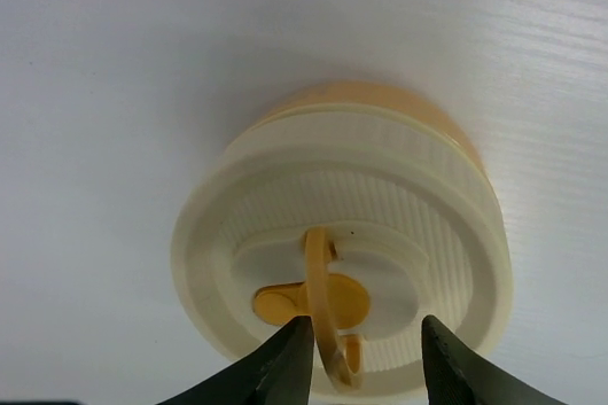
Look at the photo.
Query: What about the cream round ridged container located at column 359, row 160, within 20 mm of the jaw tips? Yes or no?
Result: no
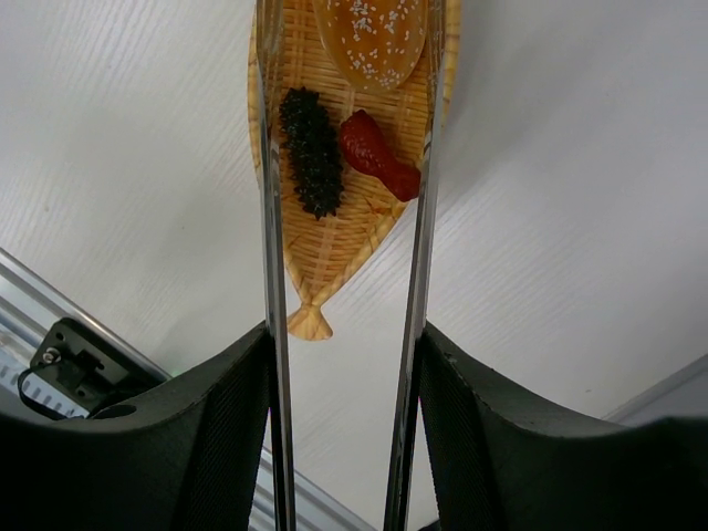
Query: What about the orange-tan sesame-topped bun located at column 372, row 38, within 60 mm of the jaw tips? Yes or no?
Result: no
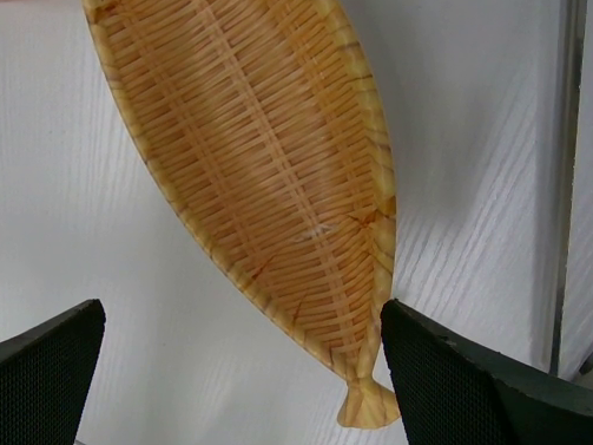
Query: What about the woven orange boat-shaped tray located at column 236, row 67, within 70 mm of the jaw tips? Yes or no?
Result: no
